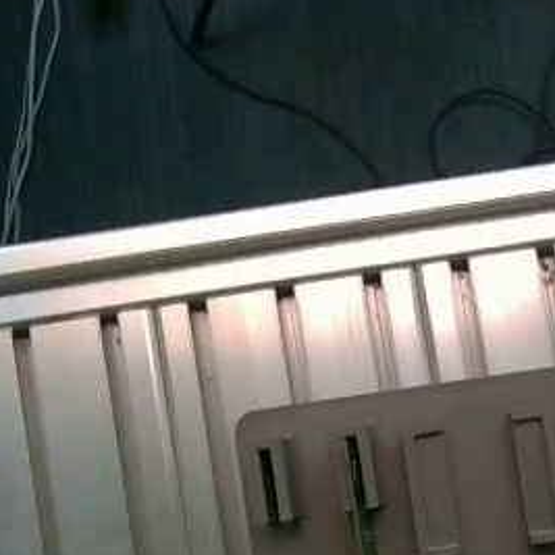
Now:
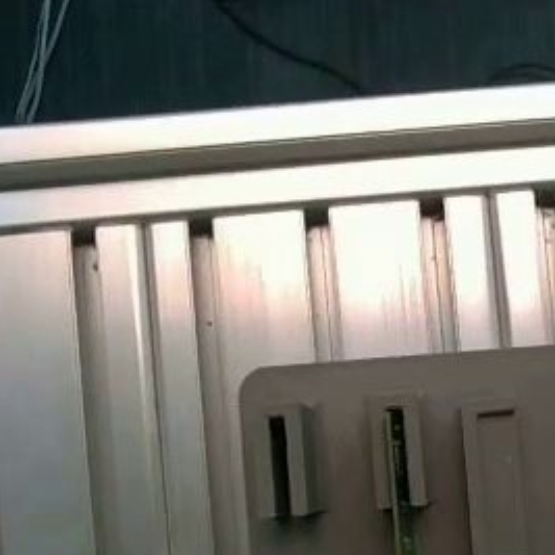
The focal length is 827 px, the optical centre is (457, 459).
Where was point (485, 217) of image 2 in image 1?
[413, 282]
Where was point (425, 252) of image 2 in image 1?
[369, 312]
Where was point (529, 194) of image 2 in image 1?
[445, 263]
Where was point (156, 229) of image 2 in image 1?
[164, 310]
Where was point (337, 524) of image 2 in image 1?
[315, 525]
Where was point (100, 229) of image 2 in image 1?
[121, 313]
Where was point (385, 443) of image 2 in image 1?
[345, 463]
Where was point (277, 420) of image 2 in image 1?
[264, 452]
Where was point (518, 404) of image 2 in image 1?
[444, 426]
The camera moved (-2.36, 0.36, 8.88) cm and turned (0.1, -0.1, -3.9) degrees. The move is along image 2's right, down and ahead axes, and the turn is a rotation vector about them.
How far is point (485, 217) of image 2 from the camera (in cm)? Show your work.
Match in image 1: (413, 282)
Lens distortion: small
Without the rotation = (413, 282) rotated by (-0.1, 0.1, 3.9) degrees = (427, 281)
Shift in y = 281 - 217 = 64 px
Pixels from centre = 281 - 459 = -178 px
Depth = (focal length * move down - pixels from centre * move ahead) / shift = (827 * 0.36 - (-178) * 8.88) / 64 = (297.72 - (-1580.64)) / 64 = 1878.36 / 64 = 29.3 cm
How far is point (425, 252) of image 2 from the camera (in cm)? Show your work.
Match in image 1: (369, 312)
Lens distortion: small
Without the rotation = (369, 312) rotated by (-0.1, 0.1, 3.9) degrees = (381, 308)
Shift in y = 308 - 252 = 56 px
Pixels from centre = 308 - 459 = -151 px
Depth = (focal length * move down - pixels from centre * move ahead) / shift = (827 * 0.36 - (-151) * 8.88) / 56 = (297.72 - (-1340.88)) / 56 = 1638.6 / 56 = 29.3 cm
